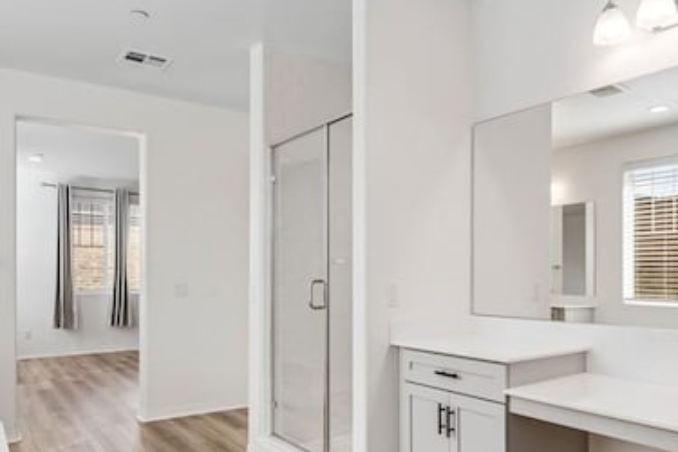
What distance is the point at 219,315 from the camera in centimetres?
507

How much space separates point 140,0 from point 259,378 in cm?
226

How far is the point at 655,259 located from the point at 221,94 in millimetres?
3708

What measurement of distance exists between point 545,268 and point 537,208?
29cm

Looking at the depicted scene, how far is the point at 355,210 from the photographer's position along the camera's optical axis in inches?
108

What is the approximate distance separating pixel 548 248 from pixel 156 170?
3.47 meters

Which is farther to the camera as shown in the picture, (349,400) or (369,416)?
(349,400)

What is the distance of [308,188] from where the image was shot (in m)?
3.54

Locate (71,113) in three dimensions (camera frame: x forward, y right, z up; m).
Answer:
(4.65, -1.97, 0.82)

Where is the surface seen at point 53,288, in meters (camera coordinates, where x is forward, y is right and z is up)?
(8.55, -3.97, -0.93)

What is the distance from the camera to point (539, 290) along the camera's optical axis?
2.57 metres

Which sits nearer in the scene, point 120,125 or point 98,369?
point 120,125

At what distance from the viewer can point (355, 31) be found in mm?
2807

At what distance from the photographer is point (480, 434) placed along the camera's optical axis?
2.14 m

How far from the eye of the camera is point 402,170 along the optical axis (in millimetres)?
2759

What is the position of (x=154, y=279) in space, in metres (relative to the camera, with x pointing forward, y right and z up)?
(4.81, -1.47, -0.46)

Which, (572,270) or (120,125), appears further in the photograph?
(120,125)

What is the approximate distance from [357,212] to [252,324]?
141 centimetres

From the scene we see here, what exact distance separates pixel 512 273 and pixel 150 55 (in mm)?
2831

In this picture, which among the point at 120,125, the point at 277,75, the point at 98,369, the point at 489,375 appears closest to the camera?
the point at 489,375

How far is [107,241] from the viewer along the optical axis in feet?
29.4

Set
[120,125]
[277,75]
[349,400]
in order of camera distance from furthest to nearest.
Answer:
[120,125], [277,75], [349,400]

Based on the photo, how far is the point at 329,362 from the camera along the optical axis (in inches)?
131
